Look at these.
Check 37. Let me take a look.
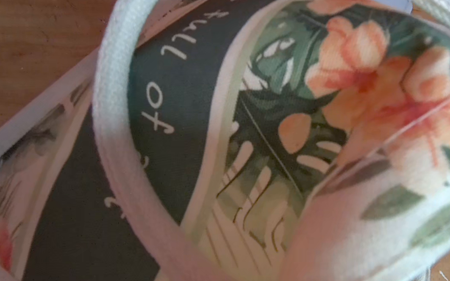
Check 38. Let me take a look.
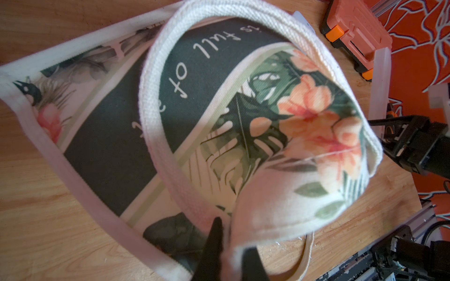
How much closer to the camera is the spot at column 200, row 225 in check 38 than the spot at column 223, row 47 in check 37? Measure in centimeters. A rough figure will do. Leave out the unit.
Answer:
5
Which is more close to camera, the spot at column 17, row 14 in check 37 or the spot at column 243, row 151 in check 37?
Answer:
spot at column 243, row 151 in check 37
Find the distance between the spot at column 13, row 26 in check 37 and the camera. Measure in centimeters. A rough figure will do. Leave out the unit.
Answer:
31
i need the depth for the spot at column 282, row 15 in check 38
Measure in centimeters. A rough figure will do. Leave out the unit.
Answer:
14
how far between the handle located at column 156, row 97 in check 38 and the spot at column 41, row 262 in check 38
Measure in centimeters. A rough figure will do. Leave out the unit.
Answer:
24
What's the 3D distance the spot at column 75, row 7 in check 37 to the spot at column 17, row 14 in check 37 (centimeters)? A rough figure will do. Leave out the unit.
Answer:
5
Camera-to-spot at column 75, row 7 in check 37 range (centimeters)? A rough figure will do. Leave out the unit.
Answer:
33
